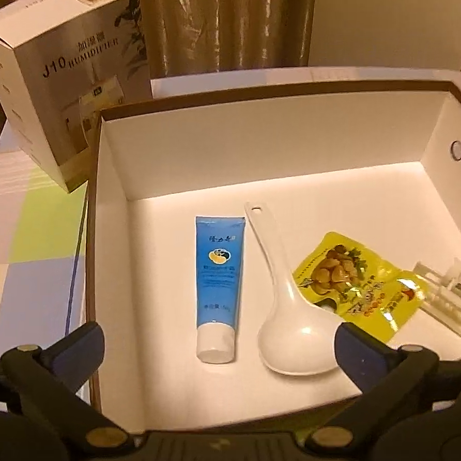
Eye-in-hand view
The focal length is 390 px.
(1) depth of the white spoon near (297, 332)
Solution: About 28.4 centimeters.
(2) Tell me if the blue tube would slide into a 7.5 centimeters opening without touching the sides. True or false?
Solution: True
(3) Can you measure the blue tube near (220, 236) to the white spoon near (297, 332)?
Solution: Roughly 11.3 centimeters in a straight line.
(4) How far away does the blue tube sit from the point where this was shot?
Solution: Roughly 34.6 centimeters.
